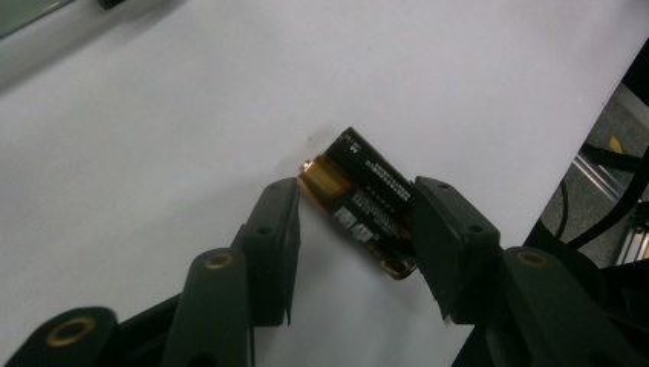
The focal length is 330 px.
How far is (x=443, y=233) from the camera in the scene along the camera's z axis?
0.077m

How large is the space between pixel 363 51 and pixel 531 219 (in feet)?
0.346

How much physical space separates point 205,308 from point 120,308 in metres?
0.059

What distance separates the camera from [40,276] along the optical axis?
9.1cm

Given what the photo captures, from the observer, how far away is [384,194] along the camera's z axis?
0.112 metres

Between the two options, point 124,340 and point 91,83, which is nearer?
point 124,340

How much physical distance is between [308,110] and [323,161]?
1.04 inches

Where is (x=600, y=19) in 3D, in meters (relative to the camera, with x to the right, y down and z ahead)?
(0.163, -0.097, 0.195)

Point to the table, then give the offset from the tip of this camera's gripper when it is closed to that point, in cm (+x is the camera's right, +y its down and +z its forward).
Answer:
(155, 138), offset (-6.5, -2.2, -0.6)

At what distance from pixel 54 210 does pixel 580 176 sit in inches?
56.90

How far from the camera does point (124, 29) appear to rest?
112 millimetres

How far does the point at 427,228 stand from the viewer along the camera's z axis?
85 mm

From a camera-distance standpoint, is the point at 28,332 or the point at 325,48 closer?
the point at 28,332

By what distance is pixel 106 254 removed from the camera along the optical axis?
0.097 metres

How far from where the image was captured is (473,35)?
0.161m

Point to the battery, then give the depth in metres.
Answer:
(360,201), 0.109 metres

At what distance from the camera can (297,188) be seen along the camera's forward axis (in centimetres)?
10.1

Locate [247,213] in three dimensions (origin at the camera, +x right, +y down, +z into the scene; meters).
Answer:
(-0.026, 0.010, 0.111)

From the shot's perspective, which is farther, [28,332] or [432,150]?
[432,150]
